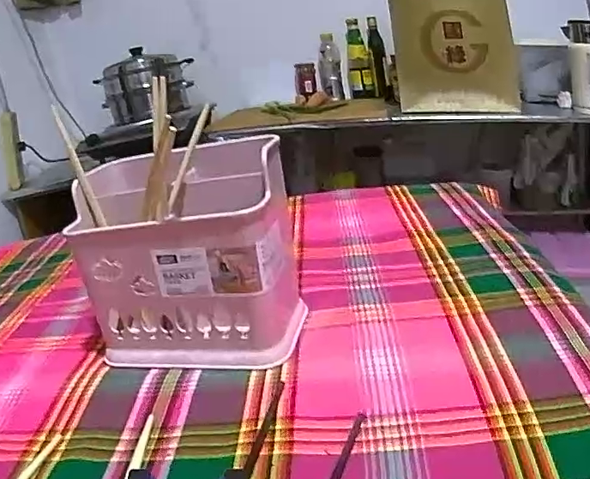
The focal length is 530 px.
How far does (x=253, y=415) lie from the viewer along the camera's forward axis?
0.29m

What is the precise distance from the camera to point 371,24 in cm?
151.2

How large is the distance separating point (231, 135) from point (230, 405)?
1.03 meters

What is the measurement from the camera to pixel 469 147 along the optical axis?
5.011 feet

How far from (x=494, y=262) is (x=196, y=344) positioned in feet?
0.88

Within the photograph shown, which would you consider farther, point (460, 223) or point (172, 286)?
point (460, 223)

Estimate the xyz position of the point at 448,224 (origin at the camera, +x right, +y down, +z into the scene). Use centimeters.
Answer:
(16.6, -2.1, 55.4)

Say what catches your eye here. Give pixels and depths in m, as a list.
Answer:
- pink utensil basket [187,278]: 0.330 m
- dark chopstick [263,433]: 0.275 m

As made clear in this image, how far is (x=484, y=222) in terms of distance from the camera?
0.54 m

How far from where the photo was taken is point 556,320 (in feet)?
1.14

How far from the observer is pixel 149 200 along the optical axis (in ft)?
1.03

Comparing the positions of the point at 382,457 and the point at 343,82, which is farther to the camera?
the point at 343,82

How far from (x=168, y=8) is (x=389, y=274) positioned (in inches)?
57.90

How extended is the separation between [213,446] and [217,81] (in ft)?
5.07

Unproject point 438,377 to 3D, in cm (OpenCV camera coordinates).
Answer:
(9.0, 8.0, 30.9)

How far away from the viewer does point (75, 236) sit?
13.15 inches

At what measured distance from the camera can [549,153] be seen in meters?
1.44

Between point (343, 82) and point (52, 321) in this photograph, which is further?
point (343, 82)
